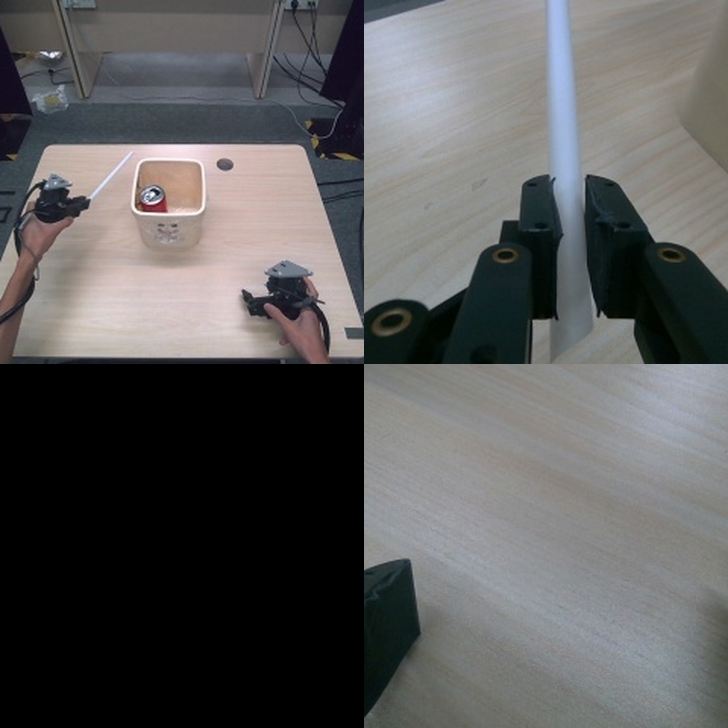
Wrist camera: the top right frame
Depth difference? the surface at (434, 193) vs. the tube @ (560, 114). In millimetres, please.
79 mm

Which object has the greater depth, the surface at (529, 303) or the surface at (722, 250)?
the surface at (722, 250)

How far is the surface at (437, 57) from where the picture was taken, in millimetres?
263 mm

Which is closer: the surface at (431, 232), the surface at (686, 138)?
the surface at (431, 232)

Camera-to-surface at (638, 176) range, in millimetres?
205 mm

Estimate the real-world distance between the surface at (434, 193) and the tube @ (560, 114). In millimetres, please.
111 mm

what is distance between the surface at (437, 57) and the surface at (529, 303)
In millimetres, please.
252 mm

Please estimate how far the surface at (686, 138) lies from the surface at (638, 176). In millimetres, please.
48 mm

